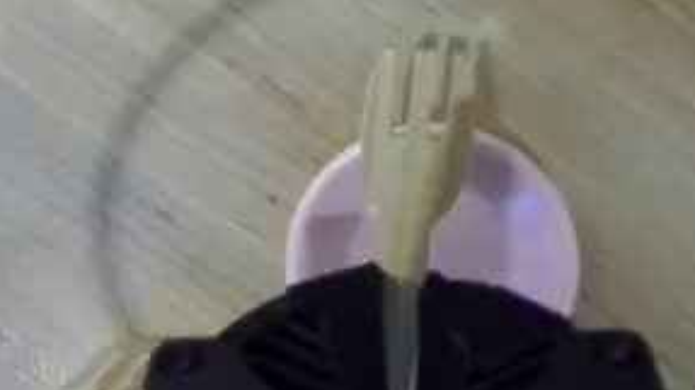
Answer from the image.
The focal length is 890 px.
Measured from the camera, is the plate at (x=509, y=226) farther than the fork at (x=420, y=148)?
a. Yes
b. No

a.

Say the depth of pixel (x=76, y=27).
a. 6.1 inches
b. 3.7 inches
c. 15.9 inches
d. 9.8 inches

d.

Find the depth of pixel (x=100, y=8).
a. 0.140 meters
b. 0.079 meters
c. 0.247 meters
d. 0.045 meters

c.

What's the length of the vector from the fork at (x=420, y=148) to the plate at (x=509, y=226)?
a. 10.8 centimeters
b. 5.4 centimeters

b.

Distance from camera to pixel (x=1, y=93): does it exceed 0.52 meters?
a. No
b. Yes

a.

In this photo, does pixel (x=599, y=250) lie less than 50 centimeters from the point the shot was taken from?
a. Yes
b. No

a.

